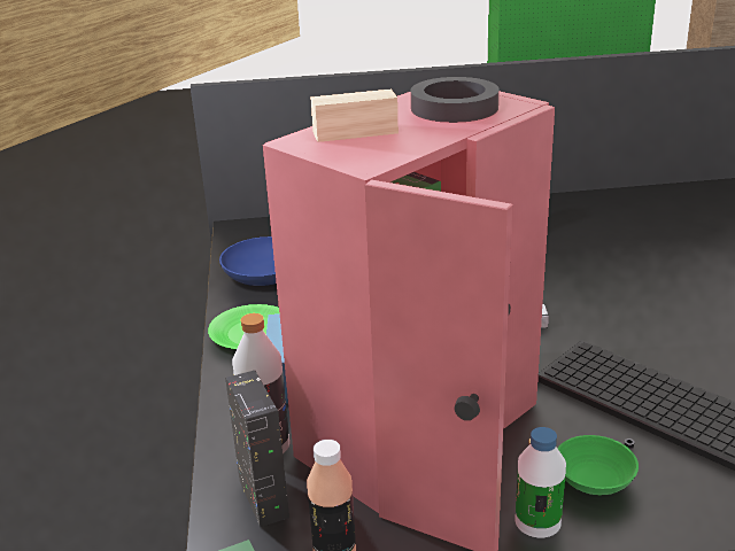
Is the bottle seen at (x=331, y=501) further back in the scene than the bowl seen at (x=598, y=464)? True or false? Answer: false
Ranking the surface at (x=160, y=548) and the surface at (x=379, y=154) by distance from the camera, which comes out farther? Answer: the surface at (x=160, y=548)
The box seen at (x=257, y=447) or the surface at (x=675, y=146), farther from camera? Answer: the surface at (x=675, y=146)
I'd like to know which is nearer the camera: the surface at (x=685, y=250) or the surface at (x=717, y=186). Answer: the surface at (x=685, y=250)
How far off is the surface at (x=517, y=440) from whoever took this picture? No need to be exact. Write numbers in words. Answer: one hundred twenty-seven centimetres
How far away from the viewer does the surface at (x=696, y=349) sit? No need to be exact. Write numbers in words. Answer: one hundred forty-five centimetres
